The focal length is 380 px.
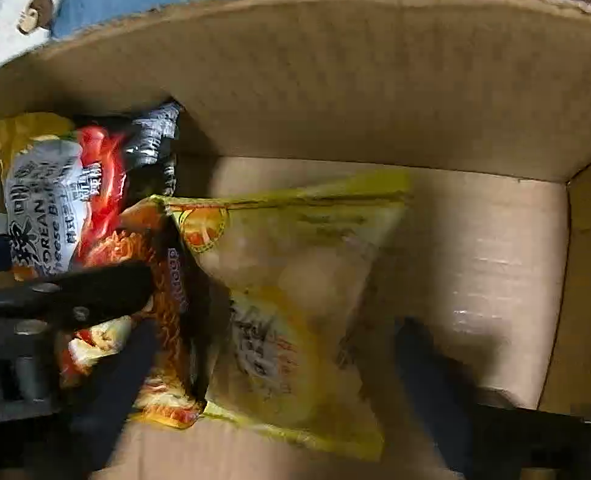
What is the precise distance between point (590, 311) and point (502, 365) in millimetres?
43

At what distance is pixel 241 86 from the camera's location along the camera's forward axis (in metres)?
0.10

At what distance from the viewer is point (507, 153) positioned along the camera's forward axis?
114mm

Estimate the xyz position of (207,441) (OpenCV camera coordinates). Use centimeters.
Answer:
(-4.1, 9.9, 16.2)

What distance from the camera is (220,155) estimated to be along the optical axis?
0.556 feet

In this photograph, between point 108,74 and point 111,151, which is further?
point 111,151

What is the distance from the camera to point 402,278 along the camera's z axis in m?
0.14

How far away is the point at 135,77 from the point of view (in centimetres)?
10.1

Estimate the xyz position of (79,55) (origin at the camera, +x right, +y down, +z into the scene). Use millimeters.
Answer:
(-63, -54, 89)

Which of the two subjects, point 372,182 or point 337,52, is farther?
point 372,182

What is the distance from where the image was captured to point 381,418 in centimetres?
14.1

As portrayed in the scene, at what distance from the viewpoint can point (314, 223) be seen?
0.12 metres

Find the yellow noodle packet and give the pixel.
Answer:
[296,296]

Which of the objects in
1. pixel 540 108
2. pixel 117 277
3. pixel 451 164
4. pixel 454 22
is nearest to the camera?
pixel 454 22

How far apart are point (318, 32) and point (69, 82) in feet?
0.30

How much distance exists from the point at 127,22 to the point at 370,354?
14.0 cm

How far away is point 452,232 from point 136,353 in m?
0.12

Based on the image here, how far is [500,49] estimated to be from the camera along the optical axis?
63 millimetres
